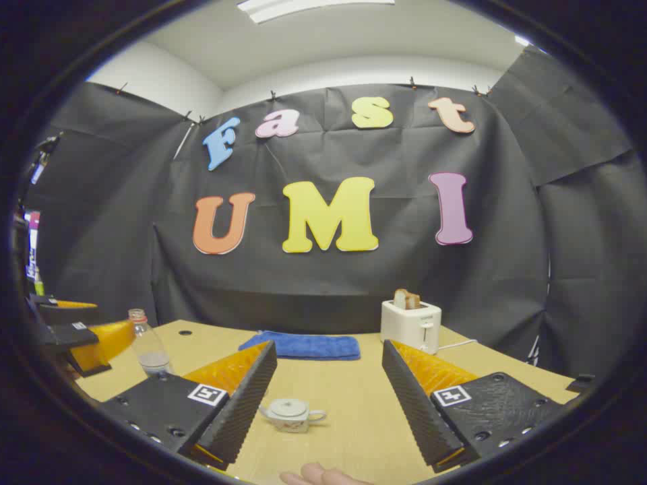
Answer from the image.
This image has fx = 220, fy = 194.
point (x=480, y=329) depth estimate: 60 centimetres
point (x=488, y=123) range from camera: 65 centimetres
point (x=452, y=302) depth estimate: 67 centimetres
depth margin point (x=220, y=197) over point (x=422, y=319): 47 centimetres
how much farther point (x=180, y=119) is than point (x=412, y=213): 31 centimetres
